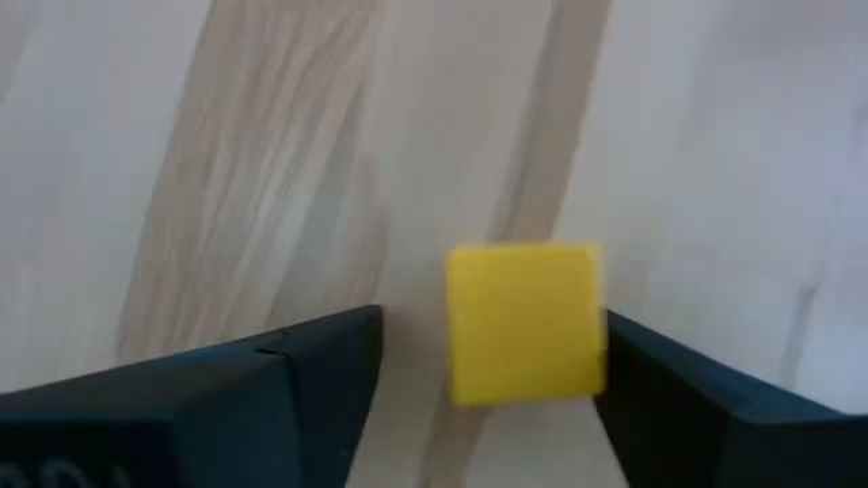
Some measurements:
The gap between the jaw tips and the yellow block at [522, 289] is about 1.0 in.
